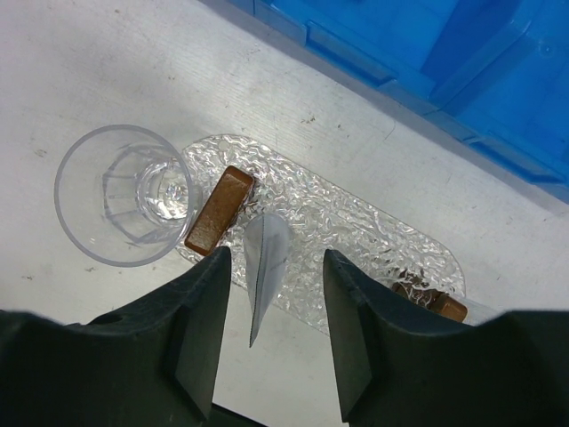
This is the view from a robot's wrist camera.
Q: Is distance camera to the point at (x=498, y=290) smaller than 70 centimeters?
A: Yes
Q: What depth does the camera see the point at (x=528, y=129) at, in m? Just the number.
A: 0.307
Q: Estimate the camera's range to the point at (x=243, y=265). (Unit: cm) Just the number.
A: 30.7
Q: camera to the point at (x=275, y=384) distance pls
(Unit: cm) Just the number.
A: 32.2
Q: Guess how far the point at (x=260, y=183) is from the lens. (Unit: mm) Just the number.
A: 299
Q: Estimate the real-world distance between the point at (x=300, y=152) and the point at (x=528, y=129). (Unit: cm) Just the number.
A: 20.5
